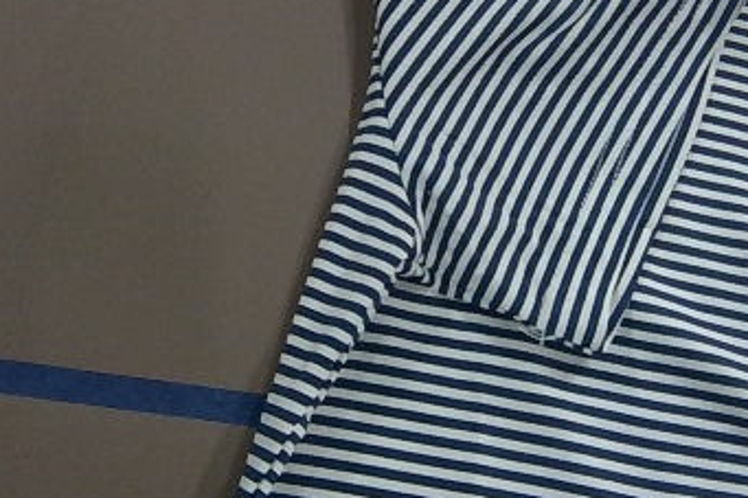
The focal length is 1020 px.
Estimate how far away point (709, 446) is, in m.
0.326
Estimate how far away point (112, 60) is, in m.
0.337
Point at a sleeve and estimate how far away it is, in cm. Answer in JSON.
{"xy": [551, 29], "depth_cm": 36.3}
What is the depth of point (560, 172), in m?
0.347
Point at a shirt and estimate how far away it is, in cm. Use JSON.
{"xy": [674, 409], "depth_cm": 32.7}
